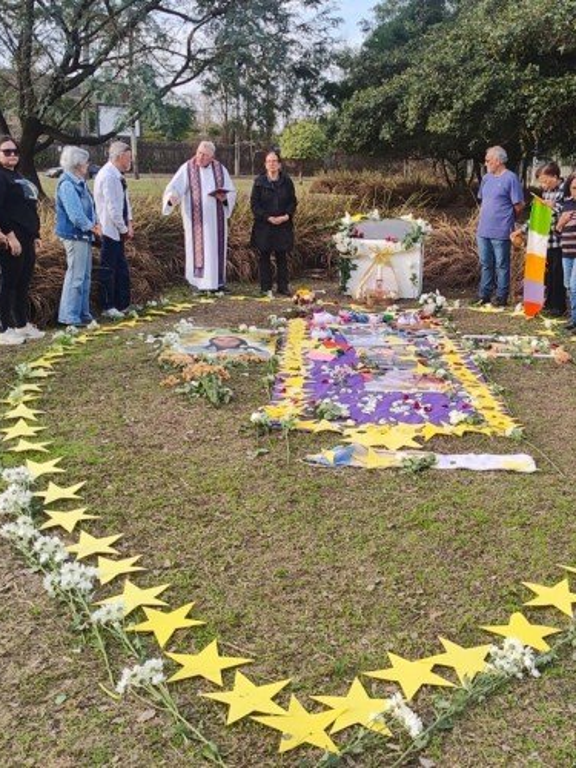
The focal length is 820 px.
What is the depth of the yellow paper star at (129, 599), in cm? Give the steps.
Opposite edges: (104, 599), (165, 606)
Physical size ≈ 22.5 cm
Size in the image = √((165 − 104)² + (606 − 599)²) = 61 px
Distance from the camera = focal length × physical size ÷ size in the image = 820 × 22.5 ÷ 61 = 302.5 cm
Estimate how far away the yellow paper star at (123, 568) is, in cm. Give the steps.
Opposite edges: (95, 568), (142, 556)
Physical size ≈ 18.7 cm
Size in the image = √((142 − 95)² + (568 − 556)²) = 49 px
Distance from the camera = focal length × physical size ÷ size in the image = 820 × 18.7 ÷ 49 = 312.9 cm
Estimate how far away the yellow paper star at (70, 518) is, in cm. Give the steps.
Opposite edges: (43, 522), (97, 518)
Physical size ≈ 23.9 cm
Size in the image = √((97 − 43)² + (522 − 518)²) = 54 px
Distance from the camera = focal length × physical size ÷ size in the image = 820 × 23.9 ÷ 54 = 362.9 cm
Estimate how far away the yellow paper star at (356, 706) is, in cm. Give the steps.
Opposite edges: (313, 699), (386, 699)
Physical size ≈ 21.8 cm
Size in the image = 386 − 313 = 73 px
Distance from the camera = focal length × physical size ÷ size in the image = 820 × 21.8 ÷ 73 = 244.9 cm
